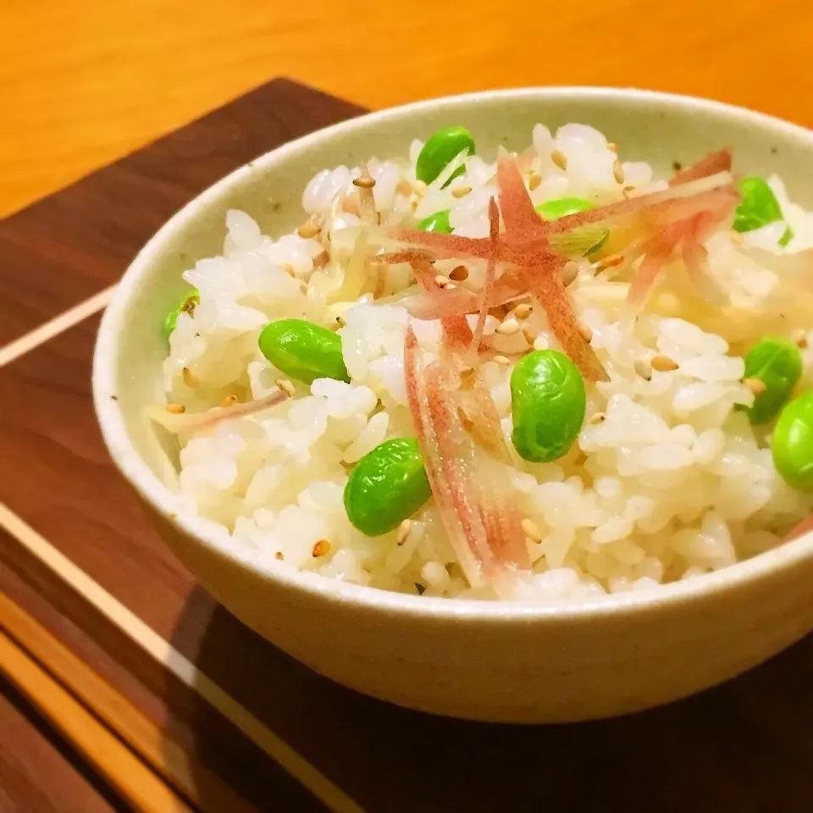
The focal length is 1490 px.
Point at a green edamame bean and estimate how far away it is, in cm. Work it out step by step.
Location: (546, 405)
Edge pixels: (542, 462), (550, 350)
Apparent span = sqrt((550 - 542)^2 + (462 - 350)^2) = 112 px
Real span ≈ 1.5 cm
Distance from the camera = focal length * real span / apparent span = 1490 * 1.5 / 112 = 20.0 cm
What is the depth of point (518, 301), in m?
0.22
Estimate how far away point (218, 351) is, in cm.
22.8
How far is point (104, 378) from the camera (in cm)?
21.6
